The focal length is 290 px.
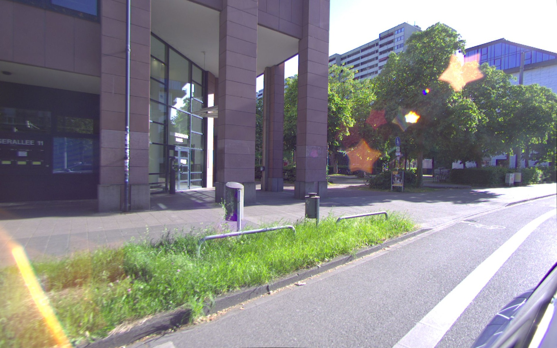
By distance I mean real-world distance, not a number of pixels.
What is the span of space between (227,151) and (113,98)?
12.4ft

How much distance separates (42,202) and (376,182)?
691 inches

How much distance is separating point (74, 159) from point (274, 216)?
297 inches

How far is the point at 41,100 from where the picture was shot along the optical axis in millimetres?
9564

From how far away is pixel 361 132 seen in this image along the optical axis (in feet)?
109

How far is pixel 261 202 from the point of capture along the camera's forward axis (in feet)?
34.5

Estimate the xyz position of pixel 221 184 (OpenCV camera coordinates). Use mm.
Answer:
(-1916, 470, 10312)

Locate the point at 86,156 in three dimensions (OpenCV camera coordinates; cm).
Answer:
(-677, -48, 1039)

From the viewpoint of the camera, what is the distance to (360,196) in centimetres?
1364

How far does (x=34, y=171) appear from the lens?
950 cm

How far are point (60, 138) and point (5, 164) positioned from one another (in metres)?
1.65

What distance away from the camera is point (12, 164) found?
920 centimetres

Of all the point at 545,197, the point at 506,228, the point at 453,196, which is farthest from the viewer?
the point at 545,197

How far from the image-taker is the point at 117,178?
27.0ft

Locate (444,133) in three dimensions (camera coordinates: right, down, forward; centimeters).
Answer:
(1226, -260, 2081)

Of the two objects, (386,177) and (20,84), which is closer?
(20,84)

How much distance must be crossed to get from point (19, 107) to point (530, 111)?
30793 millimetres

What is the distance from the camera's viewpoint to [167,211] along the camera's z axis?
27.2 ft

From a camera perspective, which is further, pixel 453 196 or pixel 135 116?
pixel 453 196

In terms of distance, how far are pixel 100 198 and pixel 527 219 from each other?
43.3ft

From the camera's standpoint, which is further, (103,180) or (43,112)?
(43,112)

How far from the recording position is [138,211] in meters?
8.16

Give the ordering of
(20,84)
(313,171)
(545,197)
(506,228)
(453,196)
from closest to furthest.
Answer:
(506,228) → (20,84) → (313,171) → (453,196) → (545,197)
